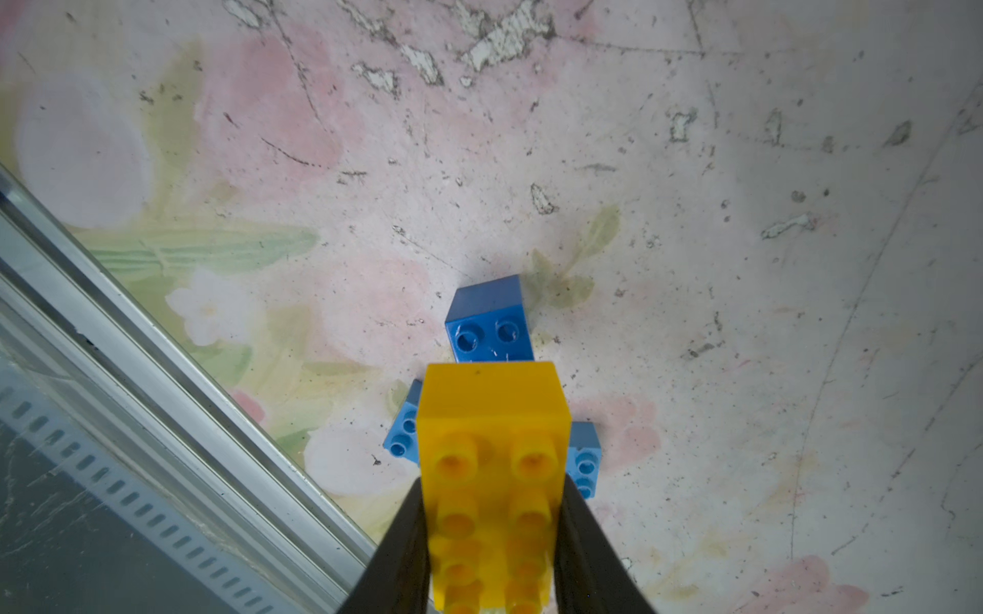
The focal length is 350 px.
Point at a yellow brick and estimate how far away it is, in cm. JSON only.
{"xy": [493, 418], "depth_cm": 7.1}
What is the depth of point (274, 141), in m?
0.153
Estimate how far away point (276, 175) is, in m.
0.158
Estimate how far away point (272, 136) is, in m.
0.152
